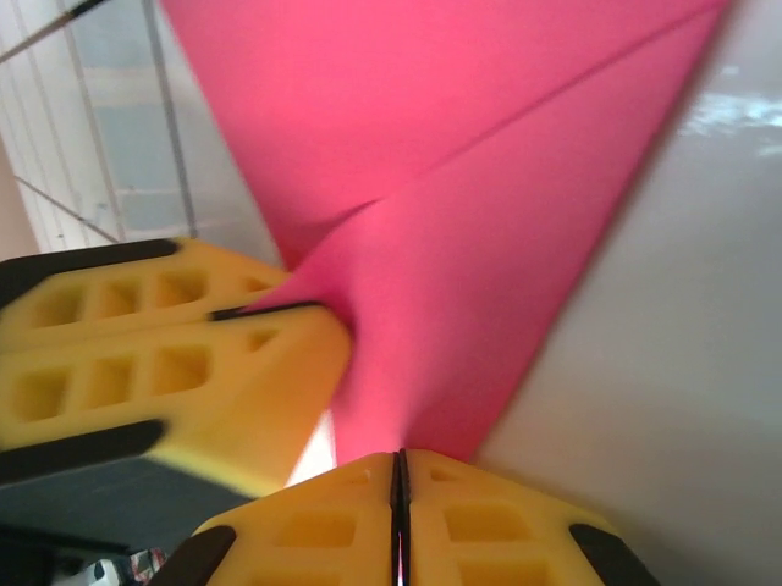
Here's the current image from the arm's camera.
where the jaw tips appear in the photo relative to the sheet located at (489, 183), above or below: Below.
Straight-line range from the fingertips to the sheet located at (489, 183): 2.3 inches.
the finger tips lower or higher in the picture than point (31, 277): Lower.
